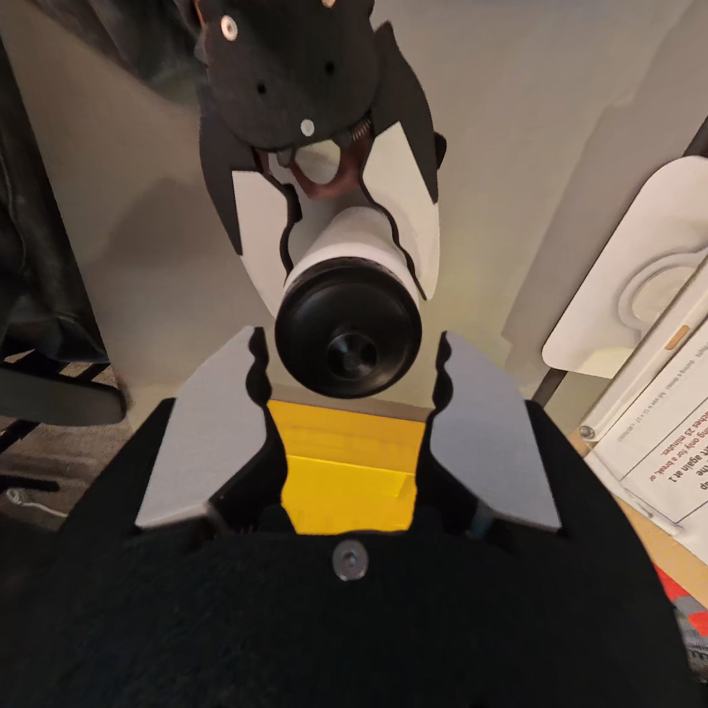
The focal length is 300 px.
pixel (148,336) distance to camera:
14.9 inches
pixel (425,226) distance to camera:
6.2 inches
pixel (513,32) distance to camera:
8.9 inches
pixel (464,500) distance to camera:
2.5 inches
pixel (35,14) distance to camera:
9.1 inches
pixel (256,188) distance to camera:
5.8 inches
